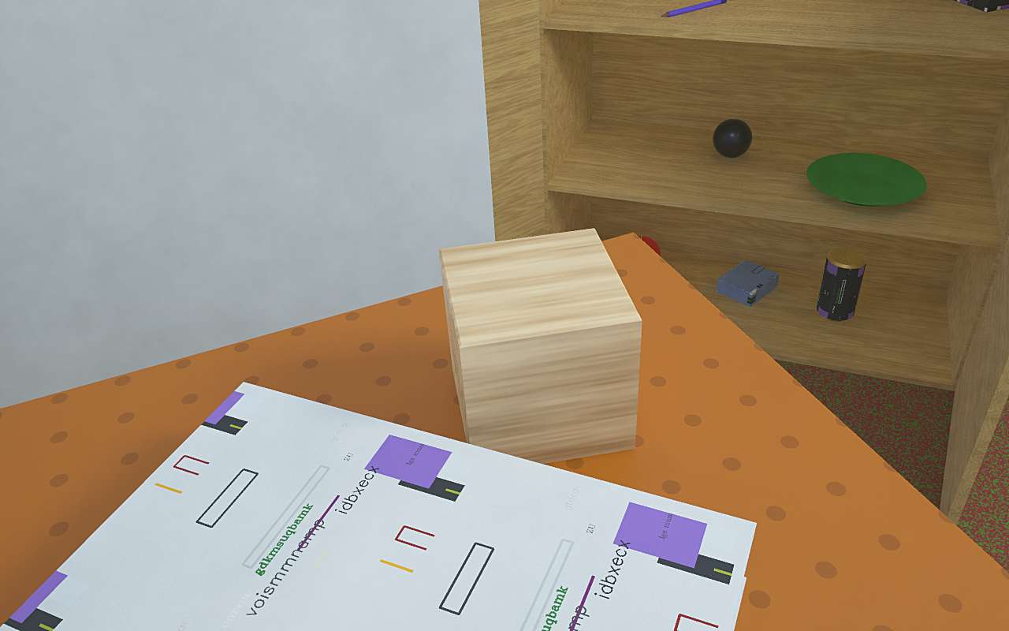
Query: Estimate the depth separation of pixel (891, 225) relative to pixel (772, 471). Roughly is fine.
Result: 98 centimetres
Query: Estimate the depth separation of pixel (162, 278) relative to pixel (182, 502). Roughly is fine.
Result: 33 centimetres
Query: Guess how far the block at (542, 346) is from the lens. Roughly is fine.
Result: 28 centimetres
